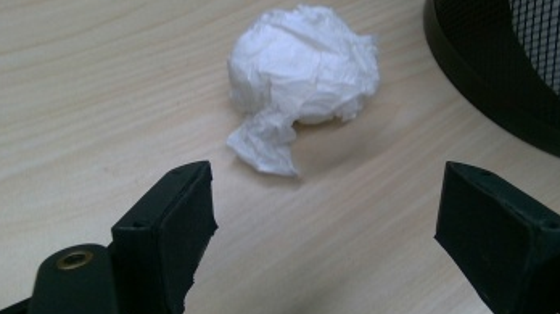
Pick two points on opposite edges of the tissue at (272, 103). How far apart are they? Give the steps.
Real size ≈ 7.5 cm
Opposite edges: (232, 147), (345, 26)
Size in the image = √((345 - 232)² + (147 - 26)²) = 166 px
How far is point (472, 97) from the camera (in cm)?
19.3
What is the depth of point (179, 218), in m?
0.07
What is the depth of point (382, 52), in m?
0.21
